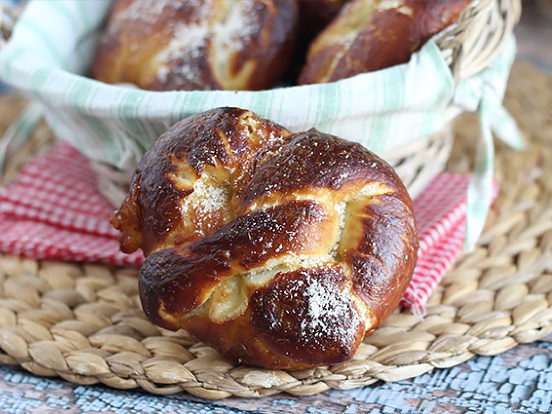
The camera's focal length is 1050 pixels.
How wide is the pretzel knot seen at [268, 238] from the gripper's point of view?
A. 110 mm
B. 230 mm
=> A.
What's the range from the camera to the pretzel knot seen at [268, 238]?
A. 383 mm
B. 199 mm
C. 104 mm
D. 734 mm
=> A.
